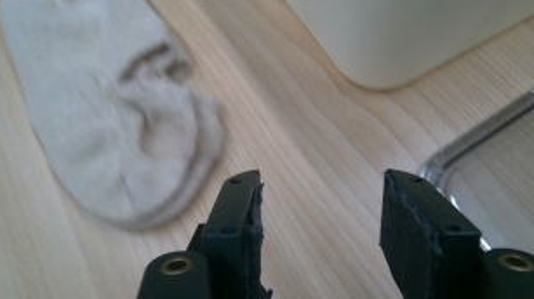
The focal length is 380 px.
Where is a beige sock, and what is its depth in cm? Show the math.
Location: (127, 131)
Edges: (31, 126), (177, 41)
Size in the image = √((177 - 31)² + (126 - 41)²) = 169 px
Real size ≈ 9.1 cm
Depth = focal length × real size / size in the image = 380 × 9.1 / 169 = 20.5 cm
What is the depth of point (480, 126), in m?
0.18
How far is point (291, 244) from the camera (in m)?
0.17
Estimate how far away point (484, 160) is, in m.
0.17
